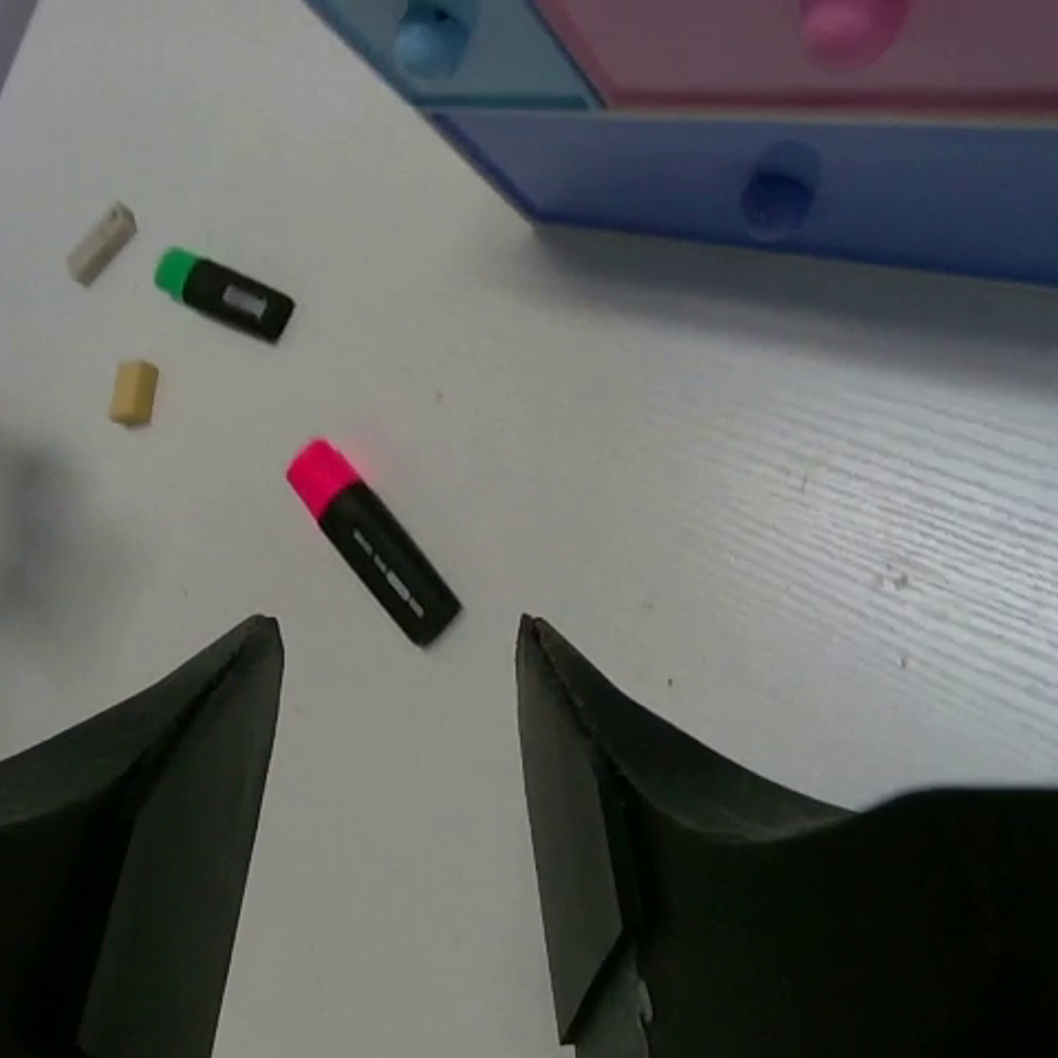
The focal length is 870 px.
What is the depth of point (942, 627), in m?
0.236
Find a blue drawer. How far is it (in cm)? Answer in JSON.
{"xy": [1034, 203], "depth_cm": 20.6}
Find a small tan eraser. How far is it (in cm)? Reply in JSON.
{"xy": [133, 402], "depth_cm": 47.1}
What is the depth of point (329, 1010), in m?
0.324
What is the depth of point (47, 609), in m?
0.497
